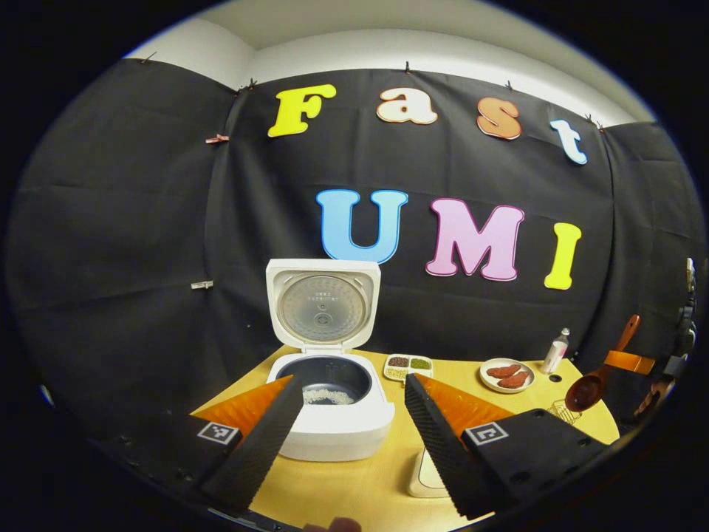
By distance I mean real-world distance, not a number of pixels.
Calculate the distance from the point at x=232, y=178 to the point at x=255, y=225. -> 28.2 centimetres.
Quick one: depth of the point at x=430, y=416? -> 8.8 centimetres.
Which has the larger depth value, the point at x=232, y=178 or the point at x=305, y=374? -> The point at x=232, y=178.
